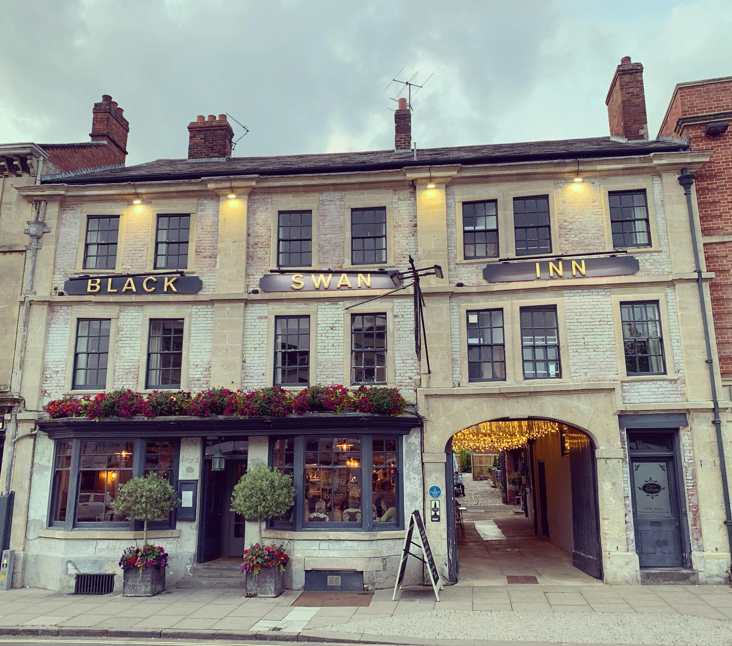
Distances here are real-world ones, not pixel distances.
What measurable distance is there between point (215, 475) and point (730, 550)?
12.0 m

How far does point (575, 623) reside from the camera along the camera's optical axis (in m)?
10.1

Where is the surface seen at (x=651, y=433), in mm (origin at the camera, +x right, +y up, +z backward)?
(6695, -2590, -13734)

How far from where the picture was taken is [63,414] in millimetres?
14188

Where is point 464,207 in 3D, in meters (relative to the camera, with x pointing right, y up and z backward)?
(2.58, 3.03, -15.31)

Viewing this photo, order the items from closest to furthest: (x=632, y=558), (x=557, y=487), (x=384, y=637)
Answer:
(x=384, y=637), (x=632, y=558), (x=557, y=487)

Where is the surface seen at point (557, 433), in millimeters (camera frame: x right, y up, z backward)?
(5691, -3276, -17438)

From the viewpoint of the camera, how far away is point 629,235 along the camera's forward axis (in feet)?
48.2

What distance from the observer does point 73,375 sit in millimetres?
15070

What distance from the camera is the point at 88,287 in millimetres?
15375

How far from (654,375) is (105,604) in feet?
43.0

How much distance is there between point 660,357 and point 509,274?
4044 mm

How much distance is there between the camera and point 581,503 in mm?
14602

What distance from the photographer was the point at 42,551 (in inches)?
552

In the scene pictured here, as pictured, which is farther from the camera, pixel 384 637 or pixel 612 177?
pixel 612 177

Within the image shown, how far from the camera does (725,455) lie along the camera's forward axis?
13.1 meters

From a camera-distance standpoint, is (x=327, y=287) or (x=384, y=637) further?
(x=327, y=287)

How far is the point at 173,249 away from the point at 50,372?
14.6 ft

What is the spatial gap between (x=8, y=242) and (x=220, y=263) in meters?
6.01

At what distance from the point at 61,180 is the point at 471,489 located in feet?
106

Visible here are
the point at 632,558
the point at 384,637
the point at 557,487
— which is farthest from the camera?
the point at 557,487

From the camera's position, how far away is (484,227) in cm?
1512
